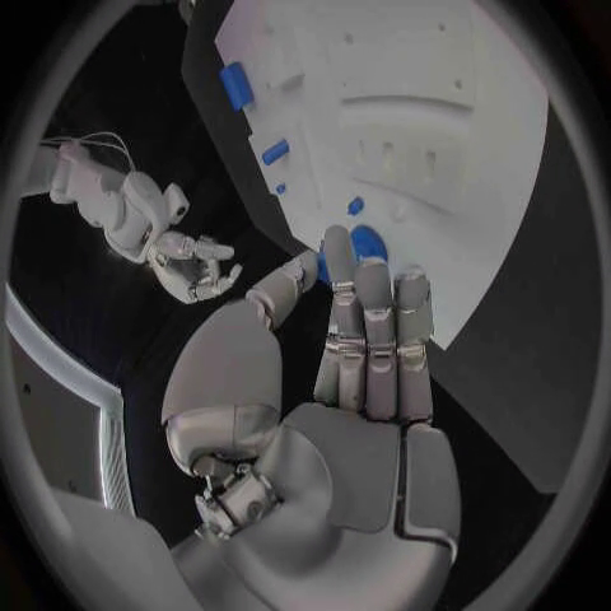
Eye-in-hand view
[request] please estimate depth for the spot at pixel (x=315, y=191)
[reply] 0.235 meters.
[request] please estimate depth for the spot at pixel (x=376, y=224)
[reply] 0.191 meters.
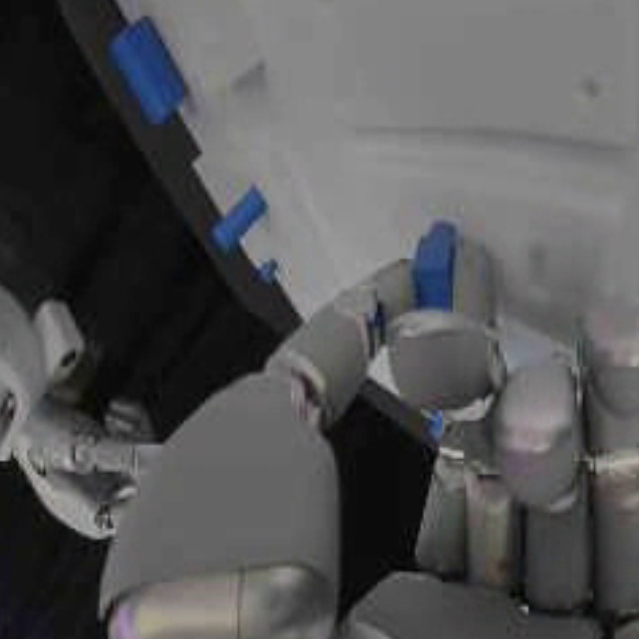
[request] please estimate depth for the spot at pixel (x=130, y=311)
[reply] 1.096 meters.
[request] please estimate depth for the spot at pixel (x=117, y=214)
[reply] 0.918 meters.
